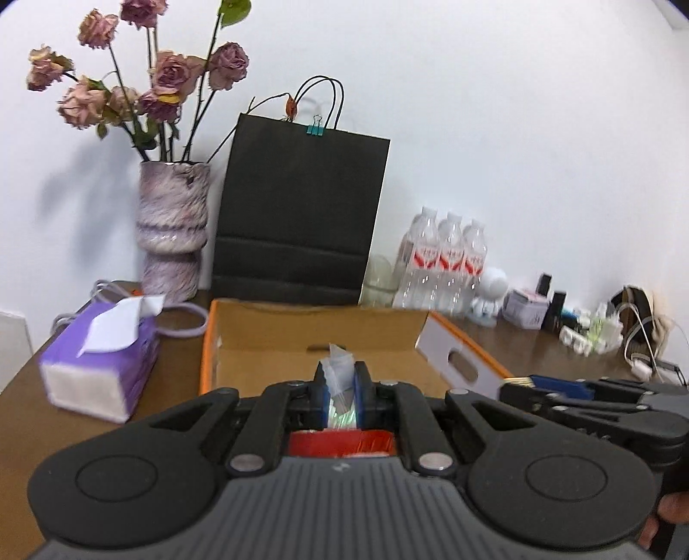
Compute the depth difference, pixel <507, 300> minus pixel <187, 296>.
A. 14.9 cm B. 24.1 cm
B.
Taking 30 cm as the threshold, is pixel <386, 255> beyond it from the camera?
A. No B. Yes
B.
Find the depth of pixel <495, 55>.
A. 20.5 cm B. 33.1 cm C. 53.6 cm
C.
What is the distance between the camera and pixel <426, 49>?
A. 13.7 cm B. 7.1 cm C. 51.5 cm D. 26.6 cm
C.
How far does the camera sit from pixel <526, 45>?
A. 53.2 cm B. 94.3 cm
A.
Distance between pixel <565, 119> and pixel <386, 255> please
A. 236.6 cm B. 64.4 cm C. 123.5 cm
B.
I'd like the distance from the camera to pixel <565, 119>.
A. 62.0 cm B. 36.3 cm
A.
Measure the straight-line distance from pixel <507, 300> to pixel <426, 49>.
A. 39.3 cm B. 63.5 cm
B.
